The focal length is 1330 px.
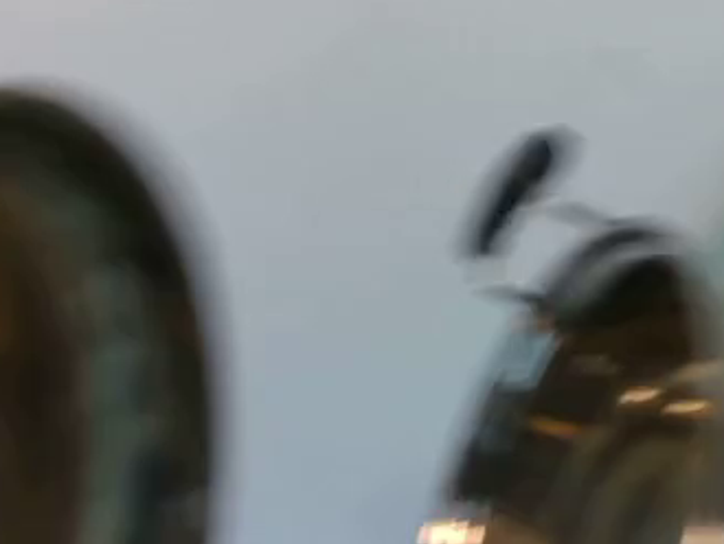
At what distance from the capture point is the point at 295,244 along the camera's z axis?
721 mm

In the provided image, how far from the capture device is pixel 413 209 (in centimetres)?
70.1

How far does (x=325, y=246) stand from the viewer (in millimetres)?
721

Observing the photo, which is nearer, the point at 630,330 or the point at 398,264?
the point at 630,330

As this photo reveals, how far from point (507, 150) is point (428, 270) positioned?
9.0cm

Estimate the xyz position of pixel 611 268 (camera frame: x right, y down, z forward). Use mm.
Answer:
(88, -1, 468)

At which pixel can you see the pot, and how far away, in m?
[615,529], 0.532 m

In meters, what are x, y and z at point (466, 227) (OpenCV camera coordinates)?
(0.055, -0.024, 0.707)

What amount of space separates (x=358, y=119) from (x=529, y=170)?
5.43 inches

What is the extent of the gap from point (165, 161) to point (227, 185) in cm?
3.3

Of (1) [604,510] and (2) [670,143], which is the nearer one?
(1) [604,510]

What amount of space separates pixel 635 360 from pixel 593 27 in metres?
0.20

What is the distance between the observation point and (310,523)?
0.88 metres

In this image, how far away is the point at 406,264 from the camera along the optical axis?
0.73 metres

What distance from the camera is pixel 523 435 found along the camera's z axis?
0.53m

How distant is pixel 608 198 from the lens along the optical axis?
27.14 inches

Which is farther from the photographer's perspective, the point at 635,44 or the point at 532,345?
the point at 635,44

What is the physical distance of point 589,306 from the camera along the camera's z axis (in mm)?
487
